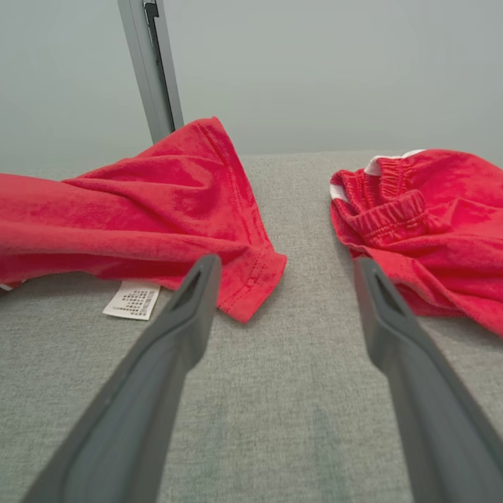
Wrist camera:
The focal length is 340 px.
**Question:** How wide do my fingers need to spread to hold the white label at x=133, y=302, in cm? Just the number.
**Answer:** 2.6

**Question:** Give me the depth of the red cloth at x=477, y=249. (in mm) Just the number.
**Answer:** 184

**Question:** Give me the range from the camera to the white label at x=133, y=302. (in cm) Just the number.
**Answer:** 19.8

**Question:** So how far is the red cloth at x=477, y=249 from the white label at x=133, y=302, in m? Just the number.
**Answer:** 0.195

